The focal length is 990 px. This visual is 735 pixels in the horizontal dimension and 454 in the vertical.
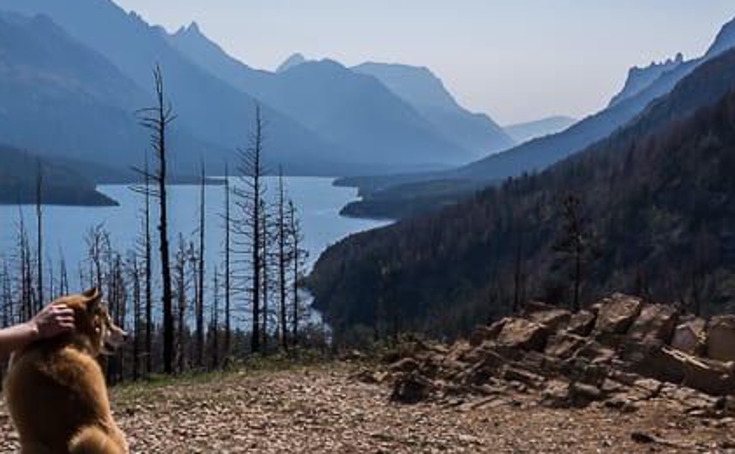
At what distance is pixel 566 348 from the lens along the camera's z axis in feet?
41.3

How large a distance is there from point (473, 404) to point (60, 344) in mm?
8004

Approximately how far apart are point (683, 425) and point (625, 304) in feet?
12.3

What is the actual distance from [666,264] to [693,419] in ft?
250

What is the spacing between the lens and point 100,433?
3.75 metres

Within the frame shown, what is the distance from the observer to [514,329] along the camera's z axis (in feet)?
44.3

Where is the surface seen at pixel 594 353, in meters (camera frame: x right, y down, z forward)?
(2.65, 1.52, 12.29)

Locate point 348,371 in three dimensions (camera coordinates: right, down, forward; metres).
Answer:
(-0.29, 2.08, 14.36)

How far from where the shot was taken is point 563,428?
10.1m

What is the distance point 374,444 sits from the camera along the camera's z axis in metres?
9.62

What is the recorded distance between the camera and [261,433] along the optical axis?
10.0m

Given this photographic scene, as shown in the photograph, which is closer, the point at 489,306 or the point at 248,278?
the point at 248,278

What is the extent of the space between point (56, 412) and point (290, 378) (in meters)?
10.0

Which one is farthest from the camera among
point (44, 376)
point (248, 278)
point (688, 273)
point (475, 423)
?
point (688, 273)

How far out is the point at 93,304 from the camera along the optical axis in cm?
410

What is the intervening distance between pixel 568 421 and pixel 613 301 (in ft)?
12.8

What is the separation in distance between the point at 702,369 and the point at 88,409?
349 inches

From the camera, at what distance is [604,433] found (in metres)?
9.78

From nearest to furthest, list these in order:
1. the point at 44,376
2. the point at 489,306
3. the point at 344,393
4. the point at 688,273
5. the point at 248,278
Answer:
the point at 44,376 < the point at 344,393 < the point at 248,278 < the point at 489,306 < the point at 688,273

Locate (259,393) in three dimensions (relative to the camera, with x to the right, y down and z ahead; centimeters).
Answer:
(-135, 208, 1224)

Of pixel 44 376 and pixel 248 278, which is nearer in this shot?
pixel 44 376

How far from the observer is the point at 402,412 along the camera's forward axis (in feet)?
36.6

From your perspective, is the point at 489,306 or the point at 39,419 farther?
the point at 489,306
